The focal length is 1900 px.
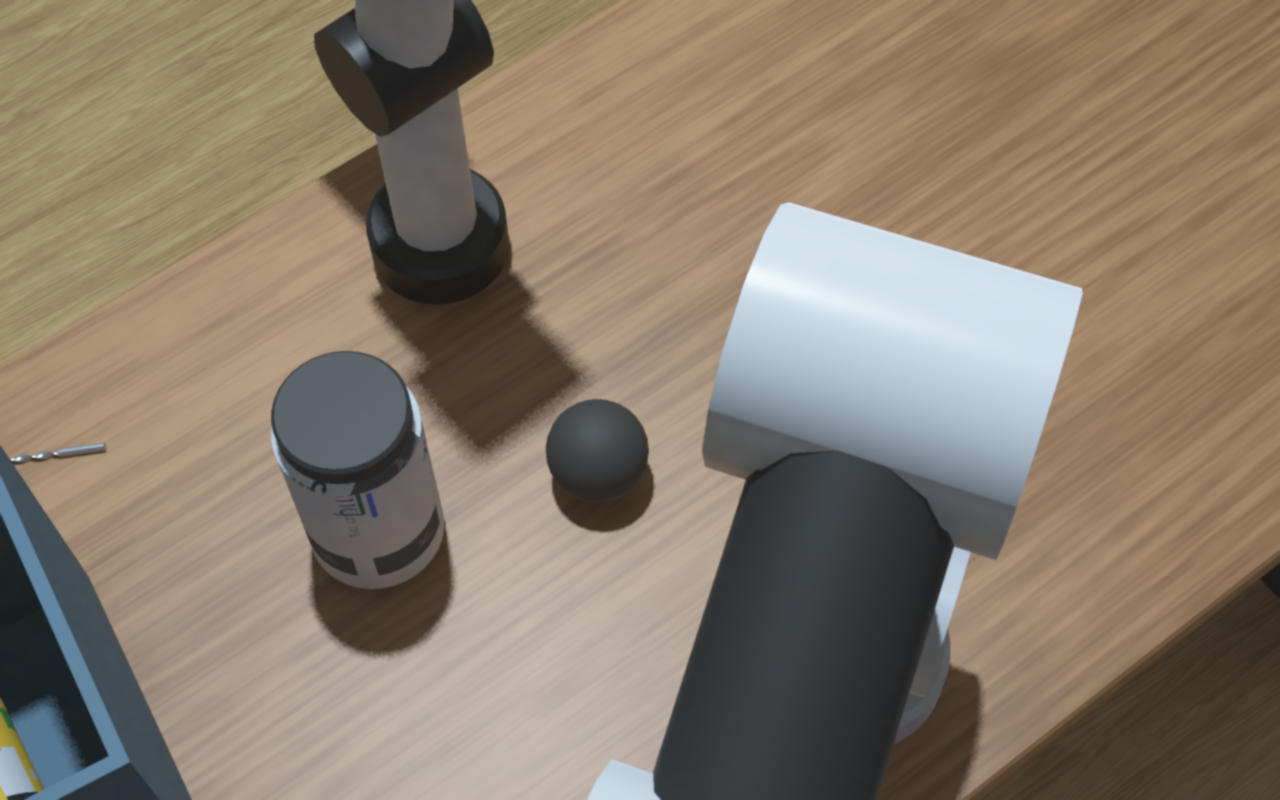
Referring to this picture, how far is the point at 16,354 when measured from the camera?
193.4 cm

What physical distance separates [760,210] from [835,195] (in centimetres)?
4.7

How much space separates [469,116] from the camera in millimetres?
1185

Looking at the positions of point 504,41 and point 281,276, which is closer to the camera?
point 281,276

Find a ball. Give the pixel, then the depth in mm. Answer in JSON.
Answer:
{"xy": [597, 450], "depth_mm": 1014}

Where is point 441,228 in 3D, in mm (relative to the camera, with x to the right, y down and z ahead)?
(-113, -97, 1077)

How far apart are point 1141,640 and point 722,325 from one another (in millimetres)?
295

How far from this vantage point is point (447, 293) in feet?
3.63

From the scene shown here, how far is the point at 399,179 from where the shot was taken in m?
1.04

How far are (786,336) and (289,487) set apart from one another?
52.1 cm

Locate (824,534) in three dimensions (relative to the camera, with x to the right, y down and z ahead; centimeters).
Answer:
(4.7, 3.4, 48.3)

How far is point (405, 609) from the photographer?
1.03 metres

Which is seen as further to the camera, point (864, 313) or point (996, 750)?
point (996, 750)

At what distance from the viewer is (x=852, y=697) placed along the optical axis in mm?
481

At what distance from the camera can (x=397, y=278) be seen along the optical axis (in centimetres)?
110.2

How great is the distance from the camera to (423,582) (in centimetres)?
103.6

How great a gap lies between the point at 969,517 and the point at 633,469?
54.6 centimetres

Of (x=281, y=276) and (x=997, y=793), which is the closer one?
(x=281, y=276)
